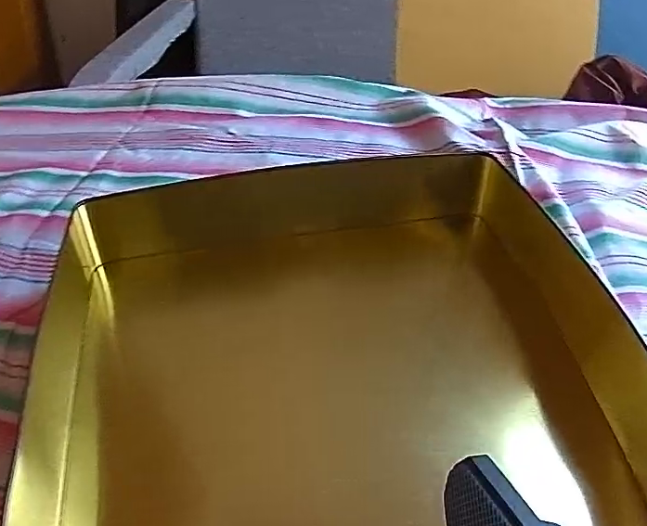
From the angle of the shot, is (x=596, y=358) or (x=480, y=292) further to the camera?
(x=480, y=292)

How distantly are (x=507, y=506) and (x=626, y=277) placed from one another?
32.3cm

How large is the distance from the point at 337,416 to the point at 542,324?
0.136 m

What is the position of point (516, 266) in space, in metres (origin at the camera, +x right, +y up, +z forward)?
(0.123, -0.001, 0.347)

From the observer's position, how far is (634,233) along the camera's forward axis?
396 millimetres

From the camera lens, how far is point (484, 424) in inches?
10.53

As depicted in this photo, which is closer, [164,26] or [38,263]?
[38,263]

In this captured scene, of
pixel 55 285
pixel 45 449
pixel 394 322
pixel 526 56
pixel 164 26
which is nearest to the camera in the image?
pixel 45 449

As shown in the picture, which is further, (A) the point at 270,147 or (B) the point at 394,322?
(A) the point at 270,147

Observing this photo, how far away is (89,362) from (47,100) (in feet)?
1.315

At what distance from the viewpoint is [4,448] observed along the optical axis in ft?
0.791

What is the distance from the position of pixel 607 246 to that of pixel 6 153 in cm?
53.3

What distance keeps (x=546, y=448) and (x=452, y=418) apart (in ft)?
0.167

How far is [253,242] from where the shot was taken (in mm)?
371

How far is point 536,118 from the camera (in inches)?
22.76

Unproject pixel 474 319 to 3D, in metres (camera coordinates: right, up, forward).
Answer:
(0.088, -0.032, 0.322)

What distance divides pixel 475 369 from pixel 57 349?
0.706ft

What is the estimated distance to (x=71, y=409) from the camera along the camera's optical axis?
26.1 centimetres

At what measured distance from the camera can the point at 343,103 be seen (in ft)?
1.749

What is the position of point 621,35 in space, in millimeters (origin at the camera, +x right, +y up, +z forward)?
(571, 414, 896)

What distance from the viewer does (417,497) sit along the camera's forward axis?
23.7 centimetres

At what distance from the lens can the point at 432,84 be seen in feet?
3.265

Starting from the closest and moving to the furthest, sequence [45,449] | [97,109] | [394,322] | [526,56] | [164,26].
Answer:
[45,449], [394,322], [97,109], [164,26], [526,56]
